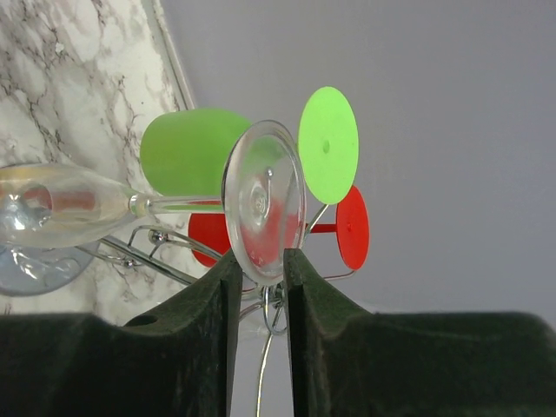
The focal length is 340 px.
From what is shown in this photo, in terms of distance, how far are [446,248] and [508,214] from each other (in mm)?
105

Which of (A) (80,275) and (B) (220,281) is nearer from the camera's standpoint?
(B) (220,281)

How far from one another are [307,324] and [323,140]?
17.0 cm

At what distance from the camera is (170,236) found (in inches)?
10.03

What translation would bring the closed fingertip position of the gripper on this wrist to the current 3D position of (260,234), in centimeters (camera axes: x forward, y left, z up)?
(0.8, 0.2, 0.7)

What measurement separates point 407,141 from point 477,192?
11.9 centimetres

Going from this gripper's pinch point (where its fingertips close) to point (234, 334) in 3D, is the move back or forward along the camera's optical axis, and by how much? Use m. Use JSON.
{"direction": "back", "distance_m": 0.037}

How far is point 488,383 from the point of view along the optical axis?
1.20 inches

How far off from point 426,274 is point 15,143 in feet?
1.978

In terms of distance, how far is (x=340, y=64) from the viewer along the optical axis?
0.445 metres

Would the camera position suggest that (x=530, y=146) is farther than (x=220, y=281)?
Yes

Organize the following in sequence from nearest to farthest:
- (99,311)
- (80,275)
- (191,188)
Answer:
(191,188)
(80,275)
(99,311)

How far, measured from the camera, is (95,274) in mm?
452

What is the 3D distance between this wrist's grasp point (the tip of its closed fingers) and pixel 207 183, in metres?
0.133

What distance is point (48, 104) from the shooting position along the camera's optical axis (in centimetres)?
37.9

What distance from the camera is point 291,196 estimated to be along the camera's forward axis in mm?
175

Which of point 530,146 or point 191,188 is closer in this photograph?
point 191,188

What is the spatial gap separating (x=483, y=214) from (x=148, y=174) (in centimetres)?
44.1

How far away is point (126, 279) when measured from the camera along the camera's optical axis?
497mm

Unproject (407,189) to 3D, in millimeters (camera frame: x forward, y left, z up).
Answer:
(507, -190, 30)

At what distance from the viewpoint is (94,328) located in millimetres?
34

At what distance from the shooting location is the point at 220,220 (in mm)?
350

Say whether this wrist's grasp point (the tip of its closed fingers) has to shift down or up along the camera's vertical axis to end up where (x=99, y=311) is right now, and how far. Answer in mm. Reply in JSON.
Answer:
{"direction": "down", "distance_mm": 120}

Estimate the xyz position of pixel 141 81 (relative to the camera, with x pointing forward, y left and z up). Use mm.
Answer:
(483, 197, 183)

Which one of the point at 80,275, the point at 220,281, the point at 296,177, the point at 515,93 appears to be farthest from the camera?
the point at 80,275

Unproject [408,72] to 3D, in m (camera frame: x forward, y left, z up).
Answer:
(0.415, -0.158, 0.168)

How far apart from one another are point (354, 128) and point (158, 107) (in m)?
0.373
